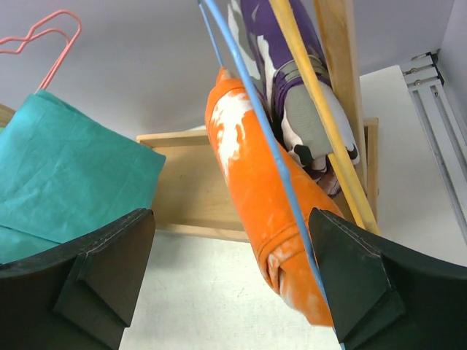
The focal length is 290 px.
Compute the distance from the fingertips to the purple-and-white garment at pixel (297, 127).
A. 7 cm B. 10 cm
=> B
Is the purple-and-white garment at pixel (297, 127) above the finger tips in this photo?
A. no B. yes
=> B
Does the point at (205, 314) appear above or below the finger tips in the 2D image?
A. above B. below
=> B
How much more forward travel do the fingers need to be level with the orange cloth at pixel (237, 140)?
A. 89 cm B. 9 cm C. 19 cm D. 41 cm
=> B
